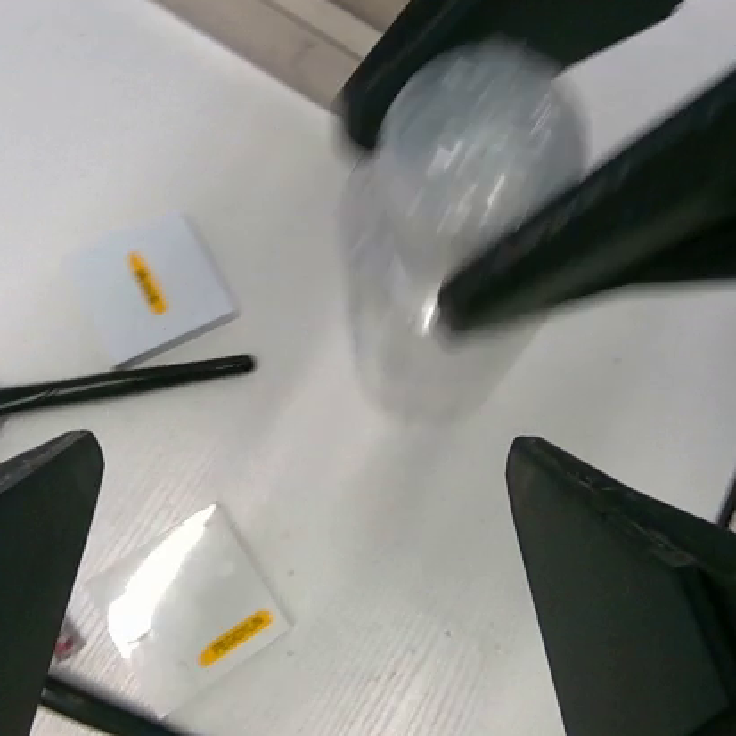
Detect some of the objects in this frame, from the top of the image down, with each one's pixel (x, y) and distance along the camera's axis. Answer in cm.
white square packet: [152, 287]; 39.7 cm
clear plastic packet: [186, 608]; 35.2 cm

